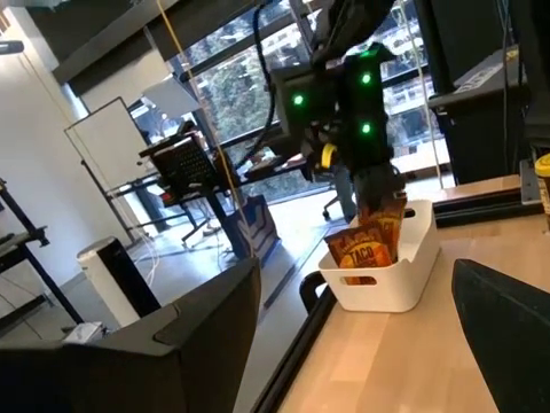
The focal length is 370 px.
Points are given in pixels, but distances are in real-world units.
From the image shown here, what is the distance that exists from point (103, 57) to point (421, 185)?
3.46 meters

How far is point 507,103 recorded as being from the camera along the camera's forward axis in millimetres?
818

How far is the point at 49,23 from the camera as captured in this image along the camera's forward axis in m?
4.03

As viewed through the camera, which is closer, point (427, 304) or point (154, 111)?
point (427, 304)

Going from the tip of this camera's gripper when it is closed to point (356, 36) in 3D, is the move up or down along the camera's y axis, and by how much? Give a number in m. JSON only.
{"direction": "up", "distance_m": 0.204}

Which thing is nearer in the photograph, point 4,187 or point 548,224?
point 548,224

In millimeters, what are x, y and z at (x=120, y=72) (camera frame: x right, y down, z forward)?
(-1594, -1395, 4051)

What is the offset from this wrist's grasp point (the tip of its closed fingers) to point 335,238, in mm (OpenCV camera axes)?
(66, 25, 416)

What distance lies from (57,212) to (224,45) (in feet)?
8.11

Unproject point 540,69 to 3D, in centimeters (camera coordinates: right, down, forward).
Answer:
(36.5, -18.9, 47.4)

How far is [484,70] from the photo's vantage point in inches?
40.95

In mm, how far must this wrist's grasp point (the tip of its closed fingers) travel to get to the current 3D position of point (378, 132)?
371

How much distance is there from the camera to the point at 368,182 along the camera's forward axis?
0.43m

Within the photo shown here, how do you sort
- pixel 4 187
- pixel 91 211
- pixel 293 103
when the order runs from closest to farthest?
pixel 293 103 → pixel 4 187 → pixel 91 211

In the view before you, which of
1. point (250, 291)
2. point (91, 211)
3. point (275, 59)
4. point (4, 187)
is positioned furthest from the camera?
point (91, 211)

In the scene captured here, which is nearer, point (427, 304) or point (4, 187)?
point (427, 304)

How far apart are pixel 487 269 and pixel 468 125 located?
1069mm

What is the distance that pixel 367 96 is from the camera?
1.399 feet

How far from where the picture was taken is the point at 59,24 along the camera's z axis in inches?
157.69

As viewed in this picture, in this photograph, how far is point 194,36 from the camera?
361.2 centimetres

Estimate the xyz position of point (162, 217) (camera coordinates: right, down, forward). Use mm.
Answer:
(-1399, 138, 4824)

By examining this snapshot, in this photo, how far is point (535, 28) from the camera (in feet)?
1.49

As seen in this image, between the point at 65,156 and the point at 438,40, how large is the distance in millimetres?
4314

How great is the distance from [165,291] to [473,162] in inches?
116.29

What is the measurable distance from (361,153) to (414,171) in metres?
3.03

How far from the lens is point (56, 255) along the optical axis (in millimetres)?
4072

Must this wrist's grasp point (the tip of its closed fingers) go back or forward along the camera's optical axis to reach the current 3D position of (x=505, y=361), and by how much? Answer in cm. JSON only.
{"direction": "back", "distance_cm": 3.3}
